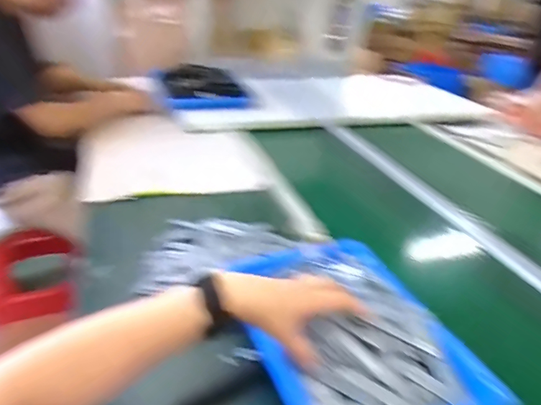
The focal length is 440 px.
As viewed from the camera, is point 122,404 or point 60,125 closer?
point 122,404

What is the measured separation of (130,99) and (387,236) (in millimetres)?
1327

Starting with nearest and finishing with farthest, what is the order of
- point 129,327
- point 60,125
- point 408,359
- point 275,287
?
point 129,327 < point 275,287 < point 408,359 < point 60,125

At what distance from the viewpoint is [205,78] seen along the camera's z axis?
156.7cm

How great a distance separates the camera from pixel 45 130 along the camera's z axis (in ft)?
3.92

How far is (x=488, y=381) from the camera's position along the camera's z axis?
472 mm

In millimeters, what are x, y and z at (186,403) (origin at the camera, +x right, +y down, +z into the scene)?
(-96, 230, 506)

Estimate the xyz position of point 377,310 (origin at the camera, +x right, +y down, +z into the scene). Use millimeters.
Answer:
(127, 129, 529)

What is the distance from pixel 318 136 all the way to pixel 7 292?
1188mm

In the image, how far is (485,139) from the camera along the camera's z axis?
1576 mm

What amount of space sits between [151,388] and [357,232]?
5.491 ft

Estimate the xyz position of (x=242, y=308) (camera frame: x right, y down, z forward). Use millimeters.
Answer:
(-26, 99, 414)

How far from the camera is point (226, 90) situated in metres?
1.41

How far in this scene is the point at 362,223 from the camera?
80.57 inches

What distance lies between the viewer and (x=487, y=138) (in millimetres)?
1572

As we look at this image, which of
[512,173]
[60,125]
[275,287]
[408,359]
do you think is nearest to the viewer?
[275,287]

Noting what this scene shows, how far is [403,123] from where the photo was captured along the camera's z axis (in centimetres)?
160.7

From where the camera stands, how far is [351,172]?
1.83 metres

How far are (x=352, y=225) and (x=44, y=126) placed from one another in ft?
4.45

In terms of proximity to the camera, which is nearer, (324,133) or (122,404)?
(122,404)

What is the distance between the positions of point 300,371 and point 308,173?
1329 millimetres

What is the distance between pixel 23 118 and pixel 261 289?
37.26 inches
